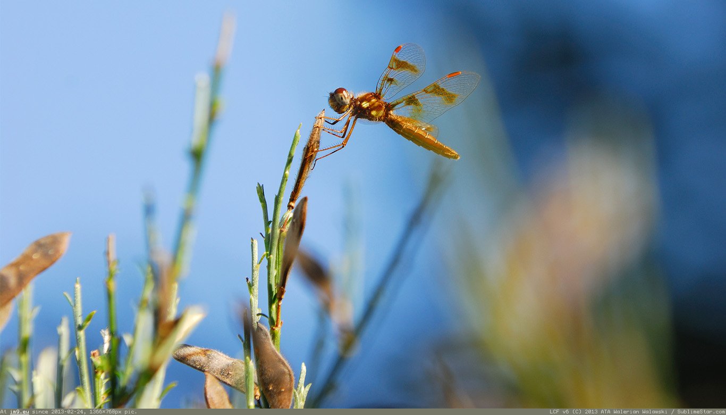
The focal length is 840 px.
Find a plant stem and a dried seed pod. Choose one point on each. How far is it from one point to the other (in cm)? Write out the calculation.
Plant stem: pixel (276, 248), depth: about 14.6 cm
Dried seed pod: pixel (293, 242), depth: about 14.0 cm
Difference across the image: about 0.4 cm
Depth difference = 14.6 - 14.0 = 0.6 cm
Distance = sqrt(difference across the image^2 + depth difference^2) = sqrt(0.4^2 + 0.6^2) = 0.7 cm
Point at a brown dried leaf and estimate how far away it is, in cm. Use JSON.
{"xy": [307, 159], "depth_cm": 15.9}
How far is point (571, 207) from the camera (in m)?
0.18
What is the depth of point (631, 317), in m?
0.18
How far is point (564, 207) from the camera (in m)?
0.18
